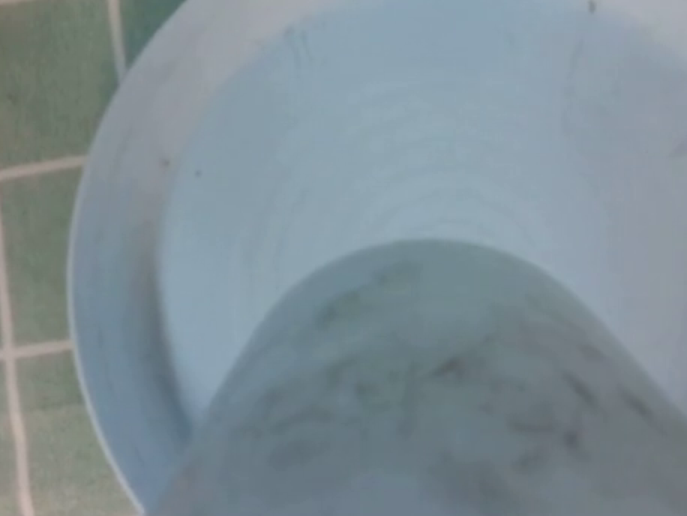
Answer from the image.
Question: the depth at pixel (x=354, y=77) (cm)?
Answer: Maybe 22.8 cm.

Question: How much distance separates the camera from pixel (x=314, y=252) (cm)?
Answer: It's 22.5 cm away.

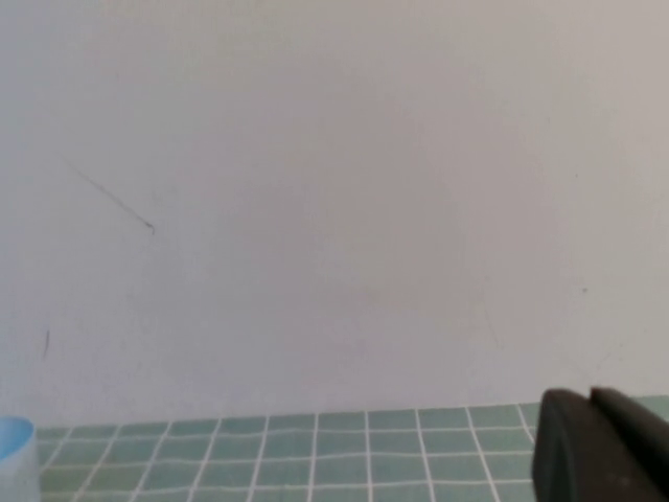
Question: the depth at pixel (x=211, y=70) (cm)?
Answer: Maybe 48.8 cm.

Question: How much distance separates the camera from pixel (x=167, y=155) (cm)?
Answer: It's 50.7 cm away.

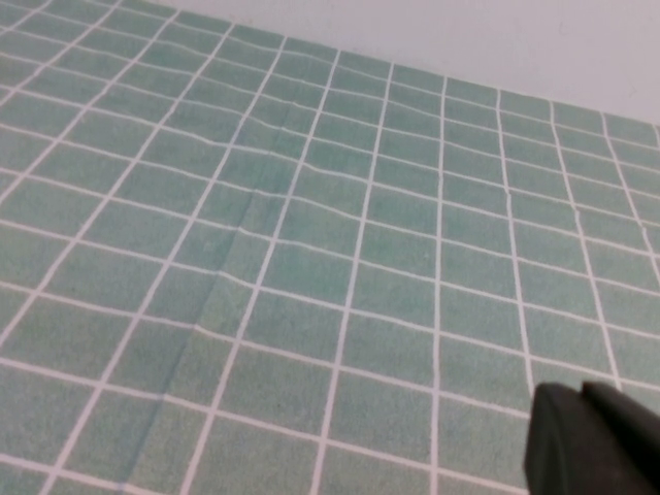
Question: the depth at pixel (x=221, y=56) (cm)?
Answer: Maybe 45.5 cm.

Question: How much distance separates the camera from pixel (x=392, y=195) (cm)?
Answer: It's 37.4 cm away.

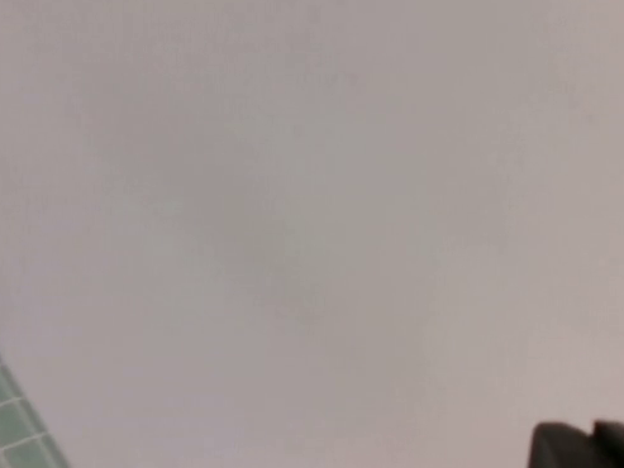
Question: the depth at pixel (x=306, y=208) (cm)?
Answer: Maybe 44.3 cm.

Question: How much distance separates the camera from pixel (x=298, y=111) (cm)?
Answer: It's 43.2 cm away.

